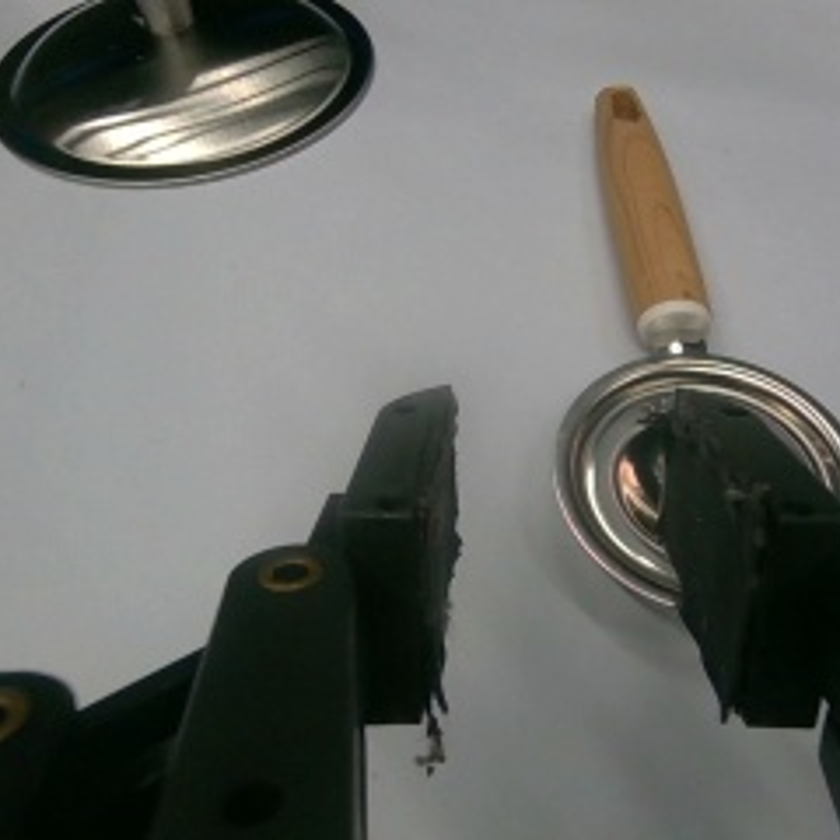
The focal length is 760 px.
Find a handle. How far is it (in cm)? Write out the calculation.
Location: (649, 222)
Opposite edges: (613, 226), (680, 208)
Size in the image = √((680 − 613)² + (226 − 208)²) = 69 px
Physical size ≈ 2.1 cm
Depth = focal length × physical size ÷ size in the image = 760 × 2.1 ÷ 69 = 23.1 cm
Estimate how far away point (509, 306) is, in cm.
22.8
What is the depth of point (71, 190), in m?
0.258
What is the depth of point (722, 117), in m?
0.285
